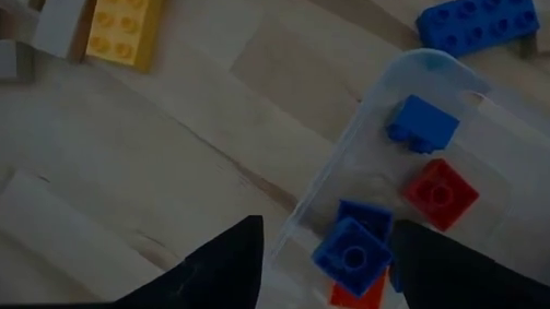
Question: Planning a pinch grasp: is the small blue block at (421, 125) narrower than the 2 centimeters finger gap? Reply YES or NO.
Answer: NO

